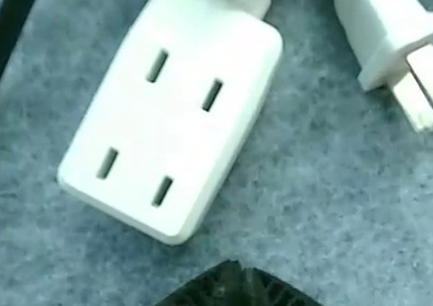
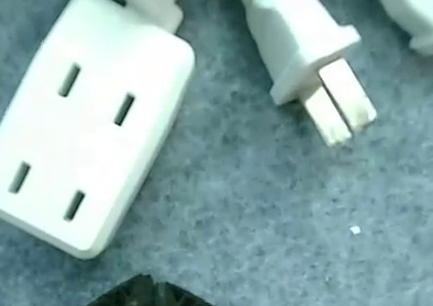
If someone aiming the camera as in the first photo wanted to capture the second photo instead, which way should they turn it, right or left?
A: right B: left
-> A
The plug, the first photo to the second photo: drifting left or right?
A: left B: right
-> A
